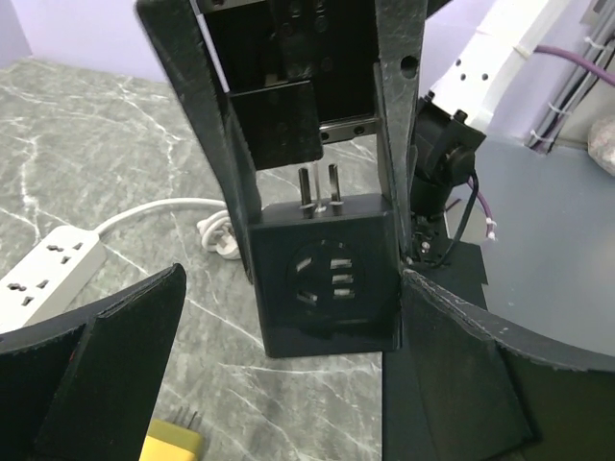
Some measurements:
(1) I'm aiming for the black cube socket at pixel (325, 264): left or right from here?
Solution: right
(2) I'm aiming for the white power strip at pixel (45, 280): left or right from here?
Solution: left
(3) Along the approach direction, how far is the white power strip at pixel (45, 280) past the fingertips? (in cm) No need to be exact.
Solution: approx. 10 centimeters
